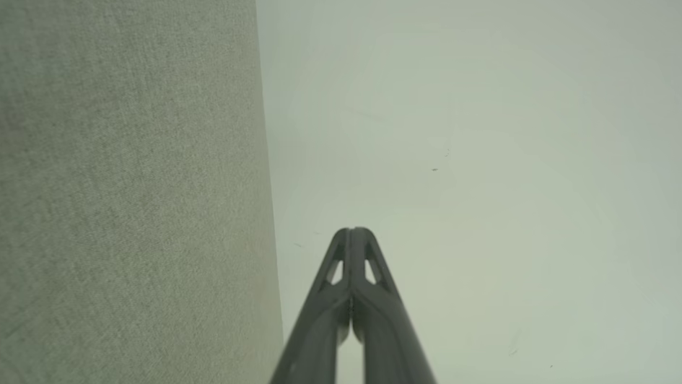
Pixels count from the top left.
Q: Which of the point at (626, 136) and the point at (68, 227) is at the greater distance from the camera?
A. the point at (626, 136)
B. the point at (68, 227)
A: A
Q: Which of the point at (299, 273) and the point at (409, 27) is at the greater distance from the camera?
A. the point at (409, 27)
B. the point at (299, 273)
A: B
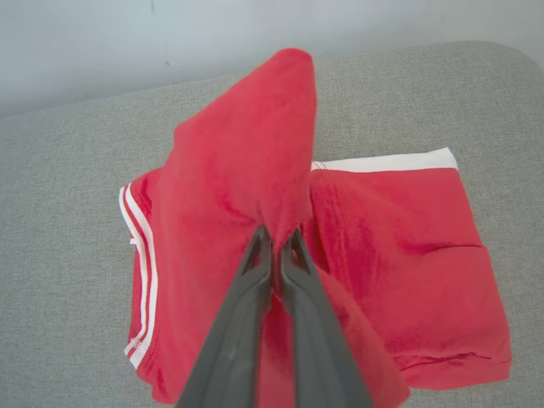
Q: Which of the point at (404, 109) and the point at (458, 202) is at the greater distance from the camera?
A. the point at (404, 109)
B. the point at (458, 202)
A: A
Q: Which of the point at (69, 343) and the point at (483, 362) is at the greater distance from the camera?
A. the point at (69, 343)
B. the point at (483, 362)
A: A
